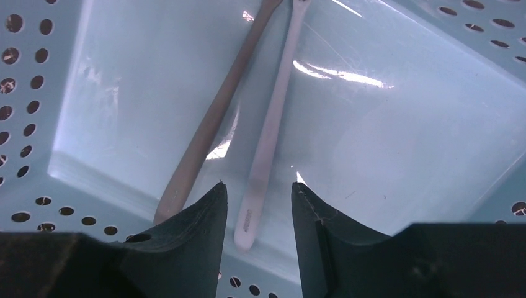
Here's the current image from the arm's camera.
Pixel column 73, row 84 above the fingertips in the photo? yes
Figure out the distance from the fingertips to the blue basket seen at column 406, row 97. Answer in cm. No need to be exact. 10cm
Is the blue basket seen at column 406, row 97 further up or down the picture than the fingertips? up
